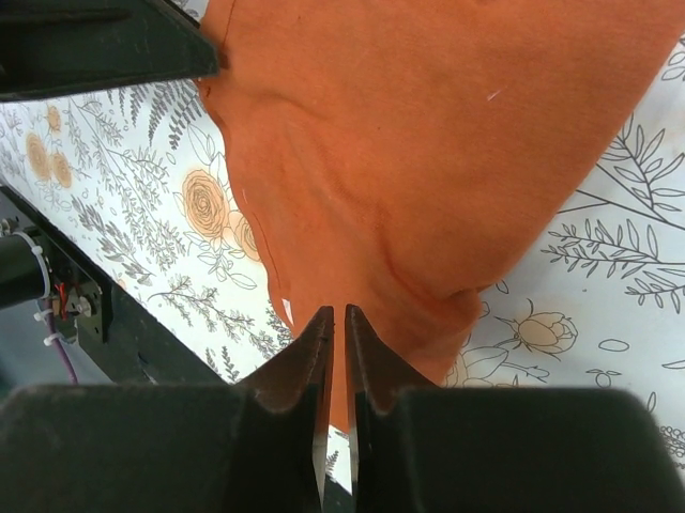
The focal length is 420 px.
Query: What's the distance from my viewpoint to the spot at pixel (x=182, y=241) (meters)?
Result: 0.262 m
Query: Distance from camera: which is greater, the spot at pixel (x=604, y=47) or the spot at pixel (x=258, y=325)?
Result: The spot at pixel (x=258, y=325)
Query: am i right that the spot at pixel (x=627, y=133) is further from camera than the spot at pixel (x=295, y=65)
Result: No
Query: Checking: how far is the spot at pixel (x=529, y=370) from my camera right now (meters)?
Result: 0.157 m
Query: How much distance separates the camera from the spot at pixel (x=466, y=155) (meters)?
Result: 0.134 m
